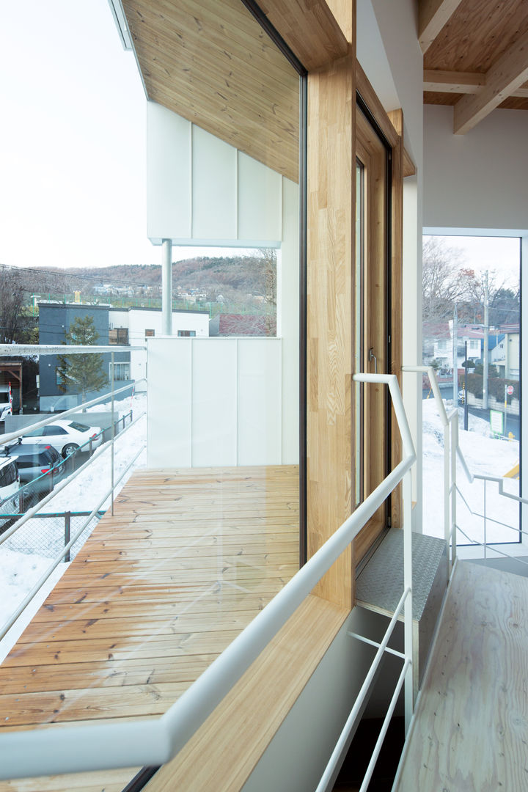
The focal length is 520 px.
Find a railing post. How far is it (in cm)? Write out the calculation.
Location: (408, 600)
Edges: (406, 731), (408, 472)
Span in pixels = √((408 − 406)² + (731 − 472)²) = 259 px
Real span ≈ 84.6 cm
Distance = focal length × real span / span in pixels = 520 × 84.6 / 259 = 169.9 cm
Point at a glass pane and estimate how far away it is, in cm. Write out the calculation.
Location: (358, 324)
Edges: (356, 504), (358, 162)
Span in pixels = √((358 − 356)² + (504 − 162)²) = 342 px
Real span ≈ 171.8 cm
Distance = focal length × real span / span in pixels = 520 × 171.8 / 342 = 261.2 cm
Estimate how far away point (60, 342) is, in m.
0.988
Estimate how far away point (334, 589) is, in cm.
196.5
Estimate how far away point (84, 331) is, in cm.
103.4
